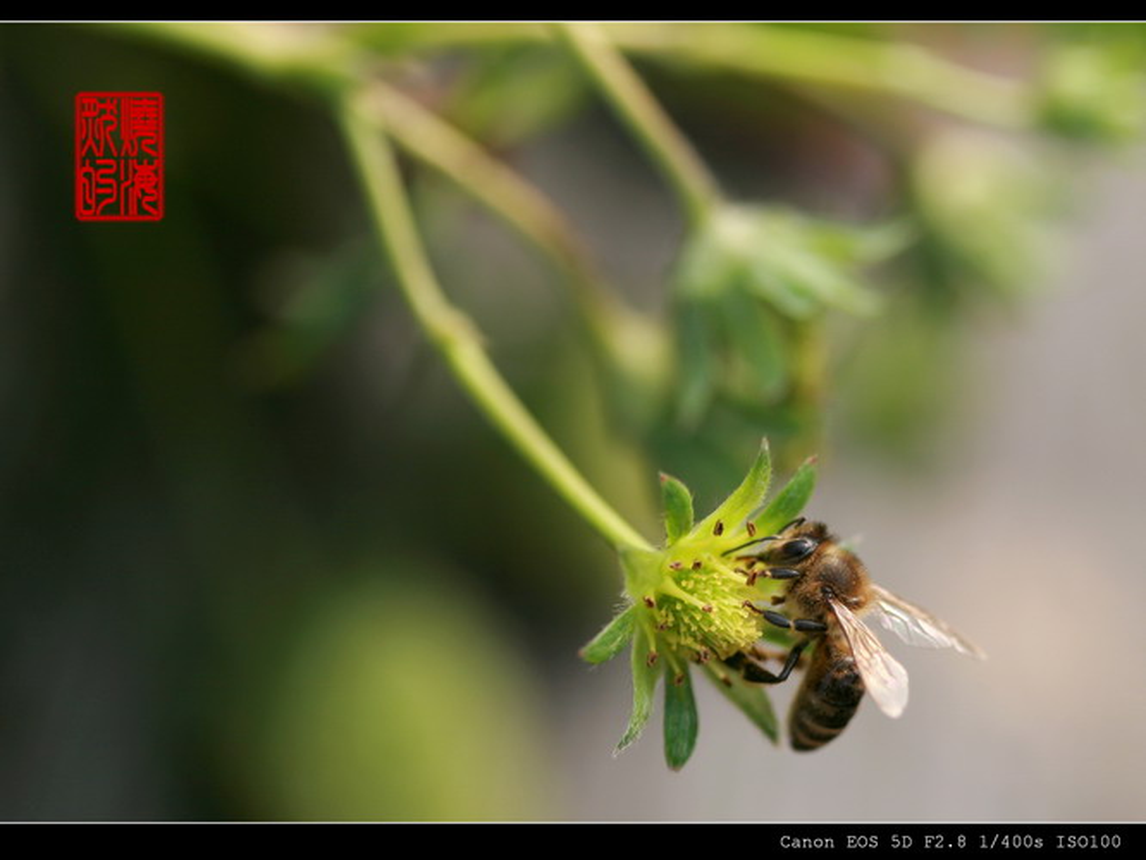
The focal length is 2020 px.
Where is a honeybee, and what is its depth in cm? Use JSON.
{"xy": [837, 632], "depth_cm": 11.7}
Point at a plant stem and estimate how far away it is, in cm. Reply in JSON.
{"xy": [460, 325], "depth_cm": 12.0}
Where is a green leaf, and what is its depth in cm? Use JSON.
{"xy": [640, 688], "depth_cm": 10.6}
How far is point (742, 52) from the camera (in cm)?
14.3
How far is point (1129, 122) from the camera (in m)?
0.144
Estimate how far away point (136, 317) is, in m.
0.172
